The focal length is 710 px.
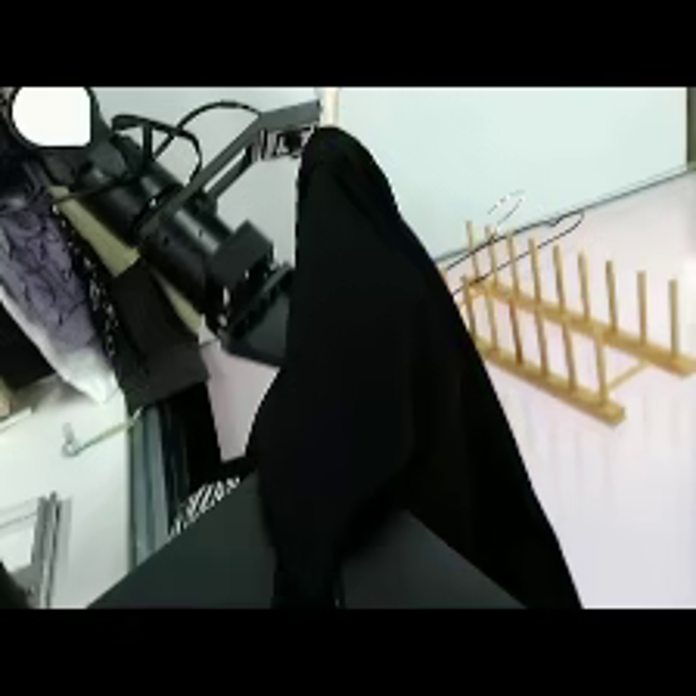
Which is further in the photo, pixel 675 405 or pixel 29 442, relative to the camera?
pixel 29 442

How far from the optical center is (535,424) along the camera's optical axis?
0.762m

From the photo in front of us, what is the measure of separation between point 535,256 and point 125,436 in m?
0.614

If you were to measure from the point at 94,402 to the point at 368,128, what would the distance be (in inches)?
23.04

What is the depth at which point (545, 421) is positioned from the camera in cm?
76.1

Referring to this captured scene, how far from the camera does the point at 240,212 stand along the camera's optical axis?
43.61 inches

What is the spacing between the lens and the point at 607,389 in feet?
2.544

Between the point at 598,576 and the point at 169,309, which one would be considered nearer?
the point at 598,576

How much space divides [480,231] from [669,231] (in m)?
0.283

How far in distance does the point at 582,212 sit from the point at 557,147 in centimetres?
11.6

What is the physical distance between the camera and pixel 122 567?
2.412 ft

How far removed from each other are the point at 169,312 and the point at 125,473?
0.294m

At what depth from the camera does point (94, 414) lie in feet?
3.403

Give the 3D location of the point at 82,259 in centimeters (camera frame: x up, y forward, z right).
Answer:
(17.7, 99.5, -30.6)

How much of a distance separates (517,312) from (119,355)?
57.0cm

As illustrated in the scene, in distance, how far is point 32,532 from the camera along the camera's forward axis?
2.702 ft

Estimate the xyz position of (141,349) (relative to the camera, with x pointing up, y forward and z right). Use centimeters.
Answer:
(5.4, 106.6, -24.0)

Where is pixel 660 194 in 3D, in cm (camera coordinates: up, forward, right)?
(31.4, 117.2, 58.6)

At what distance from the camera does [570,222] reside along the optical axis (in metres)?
1.175

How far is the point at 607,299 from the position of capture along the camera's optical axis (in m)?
0.934

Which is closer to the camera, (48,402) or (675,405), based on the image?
(675,405)
